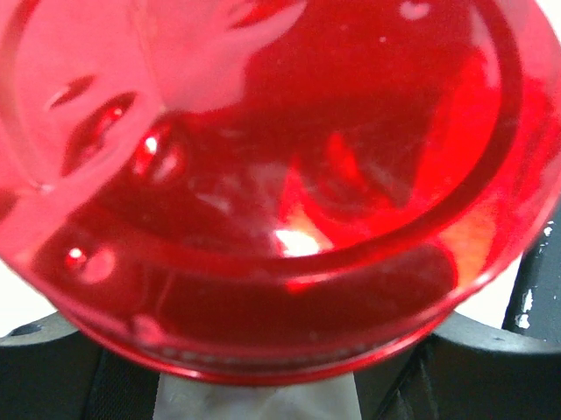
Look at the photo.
Question: Give me the depth of the red lid at (258, 174). Use a full sentence.
Answer: The estimated depth of the red lid at (258, 174) from the camera is 5.0 centimeters.

